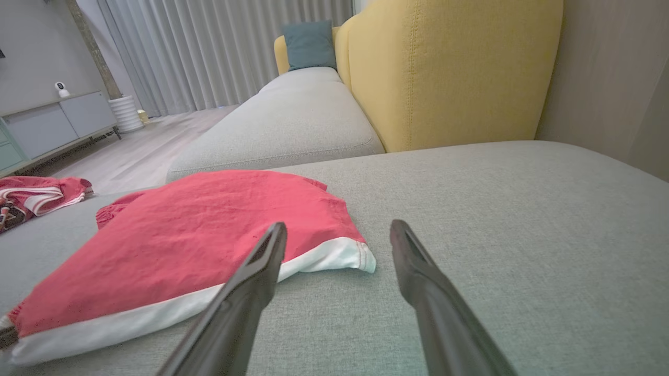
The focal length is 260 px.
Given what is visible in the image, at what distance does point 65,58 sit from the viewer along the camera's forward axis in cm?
239.2

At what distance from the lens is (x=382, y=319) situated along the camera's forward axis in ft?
0.564

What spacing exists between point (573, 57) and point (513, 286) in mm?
514

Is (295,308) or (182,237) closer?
(295,308)

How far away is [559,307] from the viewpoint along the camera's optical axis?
16.3cm

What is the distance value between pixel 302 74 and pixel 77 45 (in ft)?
8.580

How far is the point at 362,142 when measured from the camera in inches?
24.33

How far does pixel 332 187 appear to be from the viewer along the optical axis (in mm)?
324

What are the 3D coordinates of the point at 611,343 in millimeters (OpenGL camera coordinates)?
(163, -80, -141)

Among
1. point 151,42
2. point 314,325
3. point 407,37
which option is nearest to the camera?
point 314,325

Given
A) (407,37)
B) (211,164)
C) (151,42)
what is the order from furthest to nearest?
(151,42)
(211,164)
(407,37)

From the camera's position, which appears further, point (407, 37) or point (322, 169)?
point (407, 37)

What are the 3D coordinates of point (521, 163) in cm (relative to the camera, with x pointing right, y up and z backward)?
(24.9, 6.1, -33.8)

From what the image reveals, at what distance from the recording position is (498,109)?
499mm

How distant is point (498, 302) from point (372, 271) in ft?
0.288

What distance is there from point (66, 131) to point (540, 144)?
3.115m

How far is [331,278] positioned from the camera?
0.203 meters

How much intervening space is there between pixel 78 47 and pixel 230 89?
1571mm

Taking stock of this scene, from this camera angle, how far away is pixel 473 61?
45.3 cm

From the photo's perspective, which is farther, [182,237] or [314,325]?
[182,237]

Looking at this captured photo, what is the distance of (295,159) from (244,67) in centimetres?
339.7

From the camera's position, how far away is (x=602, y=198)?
0.822 ft

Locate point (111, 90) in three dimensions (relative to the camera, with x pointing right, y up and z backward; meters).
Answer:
(-2.509, 1.337, -2.791)
